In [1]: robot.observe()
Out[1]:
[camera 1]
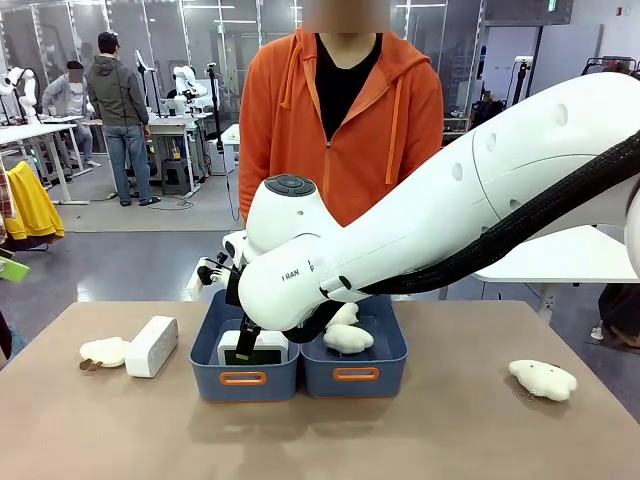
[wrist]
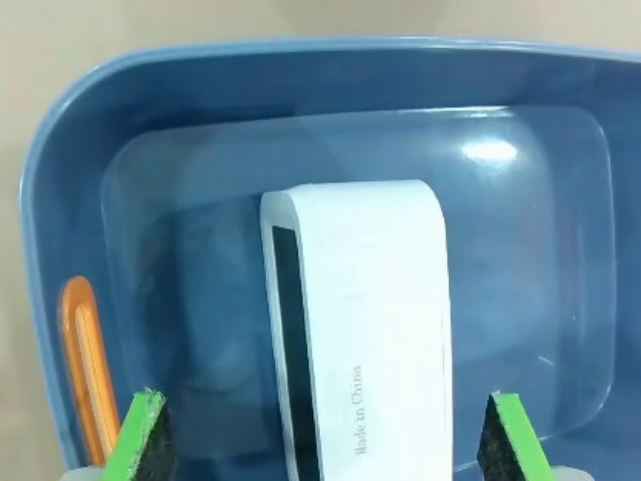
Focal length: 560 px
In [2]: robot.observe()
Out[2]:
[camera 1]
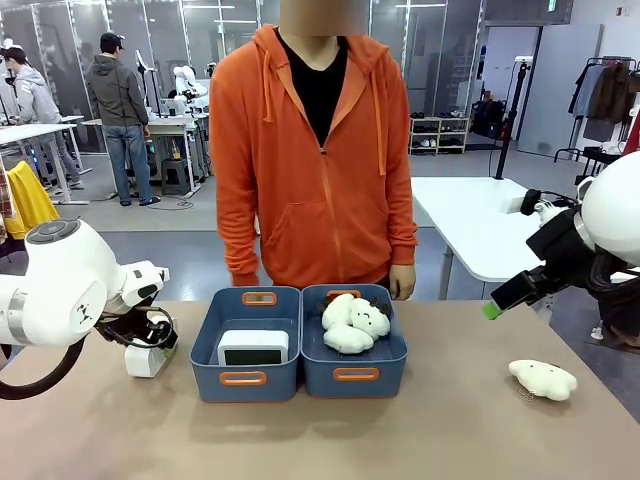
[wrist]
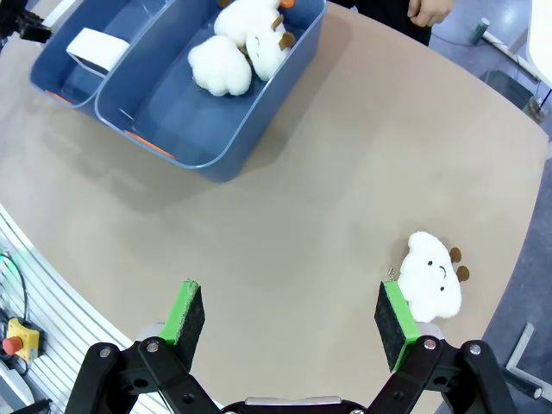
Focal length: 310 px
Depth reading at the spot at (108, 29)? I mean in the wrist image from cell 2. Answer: Roughly 44.8 centimeters.
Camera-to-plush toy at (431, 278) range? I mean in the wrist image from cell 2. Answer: 31.8 centimeters.
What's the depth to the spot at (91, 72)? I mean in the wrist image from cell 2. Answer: The camera is 42.3 centimeters from the spot at (91, 72).
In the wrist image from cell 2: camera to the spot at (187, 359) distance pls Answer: The spot at (187, 359) sits about 10.5 centimeters away.
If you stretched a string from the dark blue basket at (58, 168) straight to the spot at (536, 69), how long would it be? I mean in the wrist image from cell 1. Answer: My estimate is 16.6 centimeters.
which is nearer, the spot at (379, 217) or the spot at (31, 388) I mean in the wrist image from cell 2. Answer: The closer one is the spot at (379, 217).
